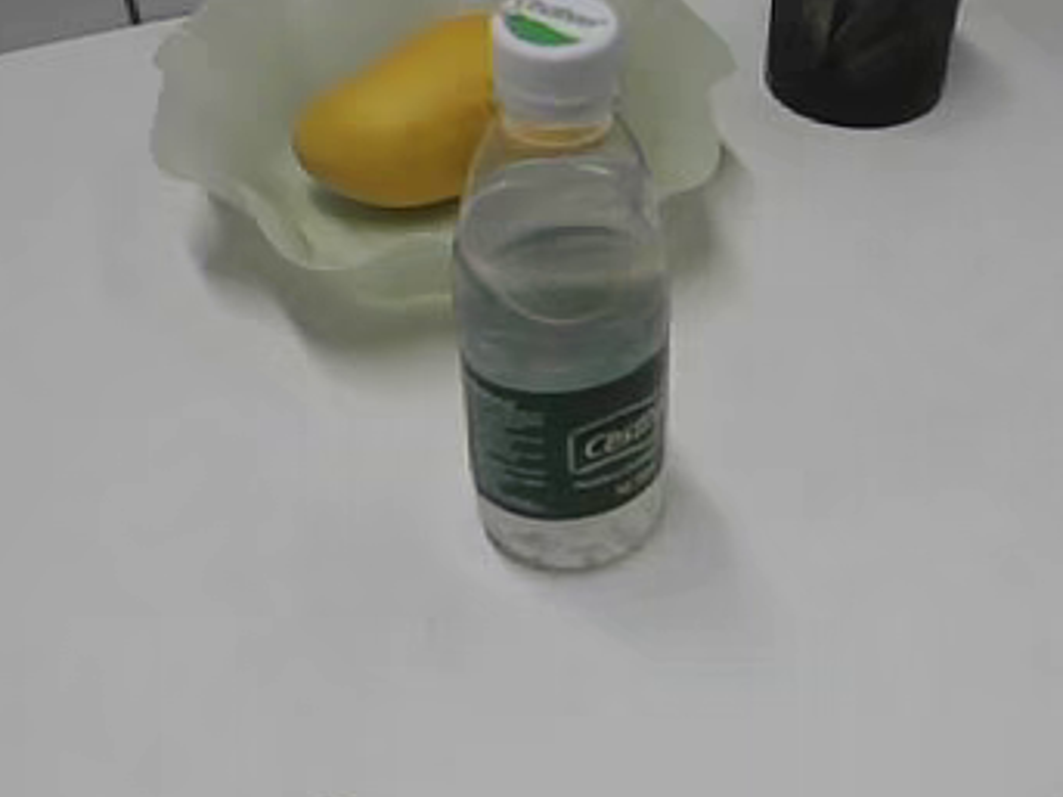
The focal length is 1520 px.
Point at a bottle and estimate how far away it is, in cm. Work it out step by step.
Pixel: (562, 258)
Opposite edges: (457, 280), (664, 280)
Apparent size = 664 - 457 = 207 px
Real size ~ 5.3 cm
Distance from the camera = focal length * real size / apparent size = 1520 * 5.3 / 207 = 38.9 cm
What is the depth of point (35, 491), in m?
0.472
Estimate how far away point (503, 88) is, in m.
0.350
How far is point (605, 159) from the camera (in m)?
0.367
